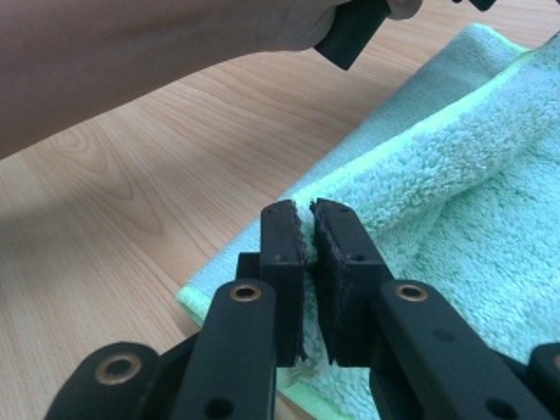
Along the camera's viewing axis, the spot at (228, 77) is 31.2 centimetres out.
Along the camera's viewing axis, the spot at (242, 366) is 5.4 centimetres out.
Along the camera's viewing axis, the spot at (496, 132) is 16.1 centimetres out.
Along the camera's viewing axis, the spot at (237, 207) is 20.4 centimetres out.
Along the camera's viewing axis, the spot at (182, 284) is 17.4 centimetres out.
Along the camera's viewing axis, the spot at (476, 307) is 13.5 centimetres out.
